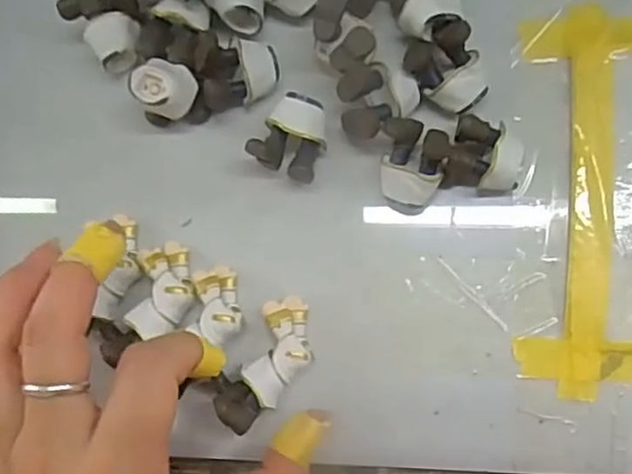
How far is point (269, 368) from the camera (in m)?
0.24
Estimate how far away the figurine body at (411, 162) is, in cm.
25.5
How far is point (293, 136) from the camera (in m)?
0.25
